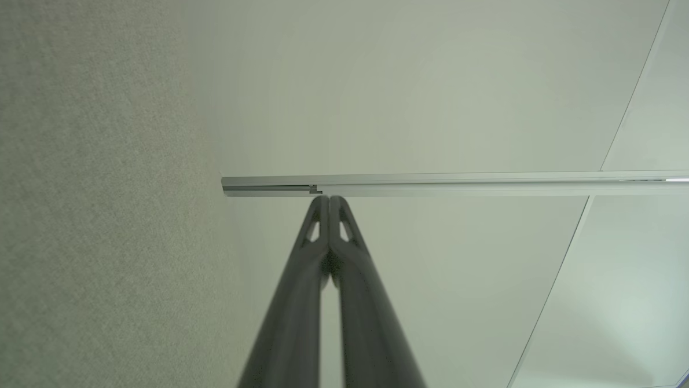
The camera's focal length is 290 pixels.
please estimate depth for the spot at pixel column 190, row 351 11.8 inches
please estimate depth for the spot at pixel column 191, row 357 11.9 inches
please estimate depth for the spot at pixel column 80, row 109 6.7 inches
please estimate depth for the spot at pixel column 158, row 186 9.9 inches
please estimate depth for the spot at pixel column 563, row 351 37.8 inches
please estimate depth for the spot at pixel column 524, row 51 23.1 inches
